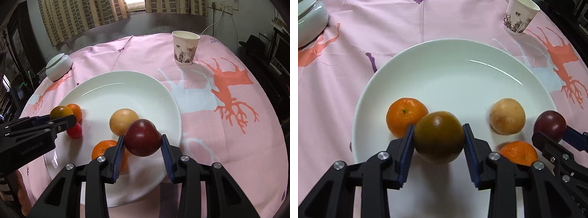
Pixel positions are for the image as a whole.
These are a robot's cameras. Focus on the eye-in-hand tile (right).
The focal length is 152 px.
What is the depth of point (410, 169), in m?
0.14
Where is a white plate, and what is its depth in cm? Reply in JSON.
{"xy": [462, 69], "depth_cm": 21.6}
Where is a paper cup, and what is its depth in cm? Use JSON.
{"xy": [520, 14], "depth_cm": 24.7}
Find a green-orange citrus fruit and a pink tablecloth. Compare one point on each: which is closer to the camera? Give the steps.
Green-orange citrus fruit: at (438, 136), depth ≈ 9.5 cm
Pink tablecloth: at (388, 13), depth ≈ 29.8 cm
Compare the depths: 9.5 < 29.8
Closer to the camera: green-orange citrus fruit
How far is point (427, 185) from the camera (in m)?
0.13
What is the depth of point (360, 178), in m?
0.06
